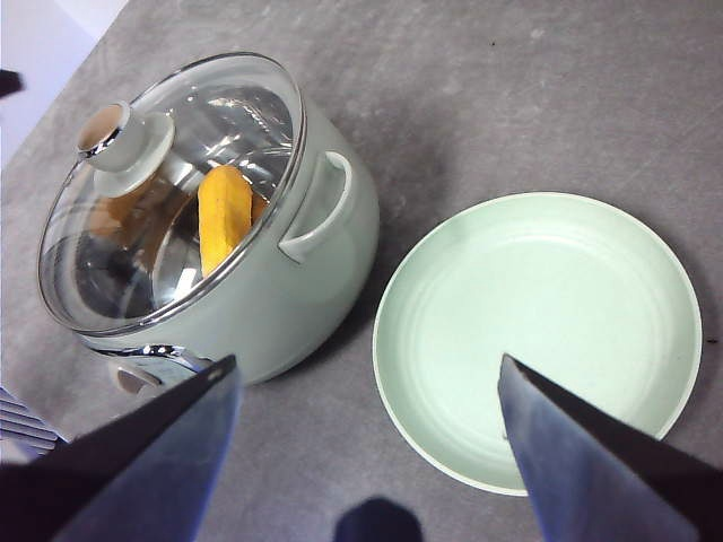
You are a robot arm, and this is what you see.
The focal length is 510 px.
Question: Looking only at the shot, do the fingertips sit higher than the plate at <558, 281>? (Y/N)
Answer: N.

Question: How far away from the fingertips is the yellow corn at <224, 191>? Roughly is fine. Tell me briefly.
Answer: About 33 centimeters from the yellow corn at <224, 191>.

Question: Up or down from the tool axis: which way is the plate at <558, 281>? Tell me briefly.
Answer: The gripper should go down.

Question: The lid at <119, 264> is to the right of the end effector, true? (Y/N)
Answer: N

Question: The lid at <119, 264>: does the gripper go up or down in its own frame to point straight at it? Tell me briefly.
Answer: The gripper should go down.

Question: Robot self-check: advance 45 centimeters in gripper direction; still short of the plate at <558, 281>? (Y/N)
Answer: N

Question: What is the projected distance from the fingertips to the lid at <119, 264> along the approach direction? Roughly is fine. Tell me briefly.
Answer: About 28 centimeters.

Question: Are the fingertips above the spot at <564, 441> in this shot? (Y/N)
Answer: Y.

